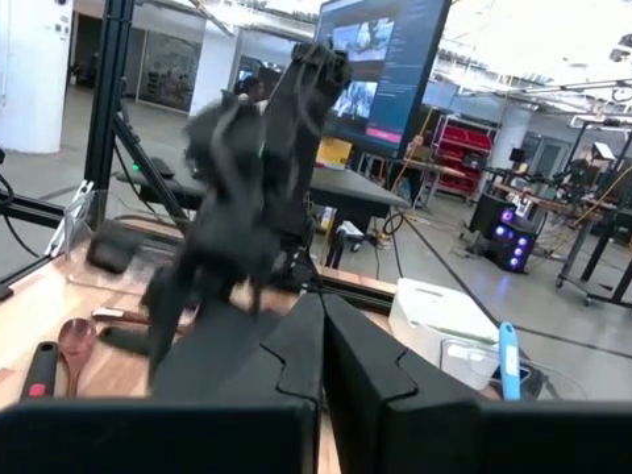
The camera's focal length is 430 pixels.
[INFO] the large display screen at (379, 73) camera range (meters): 1.1
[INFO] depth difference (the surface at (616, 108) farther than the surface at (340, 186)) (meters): 3.9
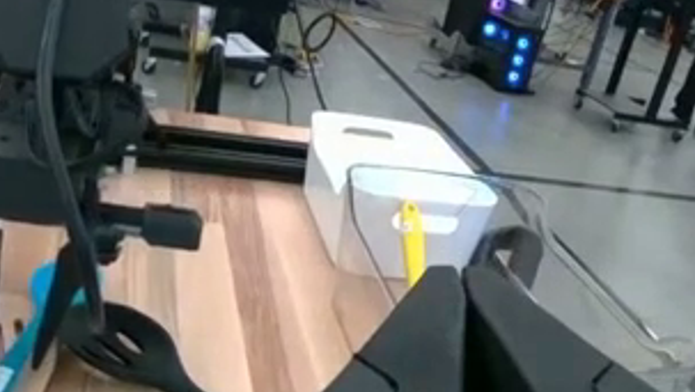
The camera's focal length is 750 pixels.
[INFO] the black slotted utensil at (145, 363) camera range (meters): 0.5
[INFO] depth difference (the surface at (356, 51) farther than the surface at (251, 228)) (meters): 4.5
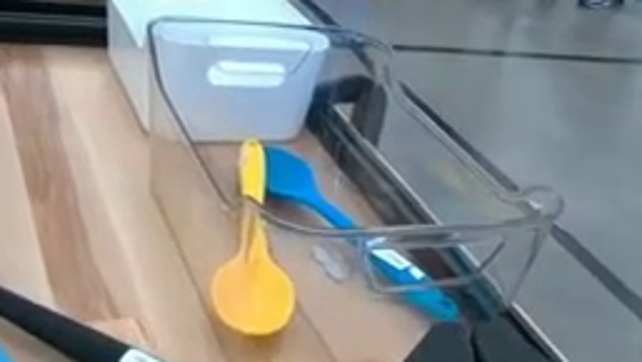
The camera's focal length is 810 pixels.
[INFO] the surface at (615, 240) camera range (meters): 2.5
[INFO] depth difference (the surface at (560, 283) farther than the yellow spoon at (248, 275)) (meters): 1.8
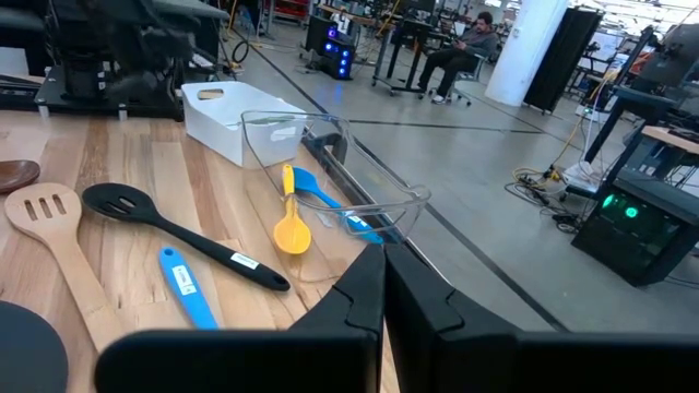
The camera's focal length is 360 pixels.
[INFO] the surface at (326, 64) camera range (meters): 5.0
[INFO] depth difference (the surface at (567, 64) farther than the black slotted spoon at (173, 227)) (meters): 4.9
